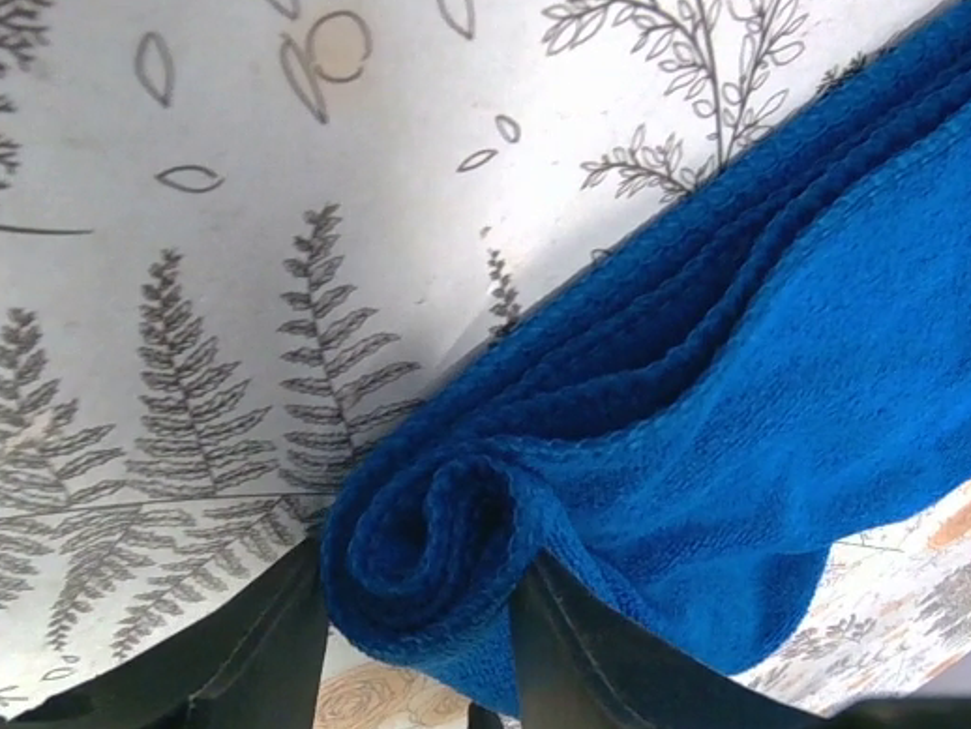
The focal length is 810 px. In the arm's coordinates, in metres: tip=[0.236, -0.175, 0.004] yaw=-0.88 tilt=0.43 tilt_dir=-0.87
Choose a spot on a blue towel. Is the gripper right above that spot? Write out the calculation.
Blue towel: pixel (947, 253)
Where the gripper would land: (414, 550)
Error right in the image: about 0.107 m
Error up in the image: about 0.037 m
Image right, in the arm's axes = (cos(yaw), sin(yaw)) = (cos(-0.88), sin(-0.88)) = (0.637, -0.771)
Image up, in the arm's axes = (-sin(yaw), cos(yaw)) = (0.771, 0.637)
Move = error right * image right + error up * image up = 0.107 * (0.637, -0.771) + 0.037 * (0.771, 0.637) = (0.097, -0.059) m
New position = tip + move = (0.236, -0.175) + (0.097, -0.059) = (0.333, -0.234) m
Distance to move = sqrt(0.097^2 + (-0.059)^2) = 0.114 m
Lined up (within 0.02 m)? 0.114 >= 0.02, so no
